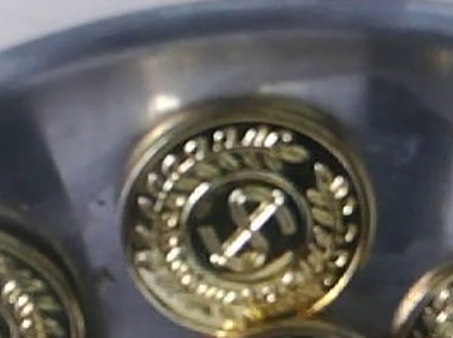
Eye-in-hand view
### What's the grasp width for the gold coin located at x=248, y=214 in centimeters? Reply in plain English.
Maybe 3.4cm.

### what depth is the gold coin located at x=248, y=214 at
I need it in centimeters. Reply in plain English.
11.3cm from the camera.

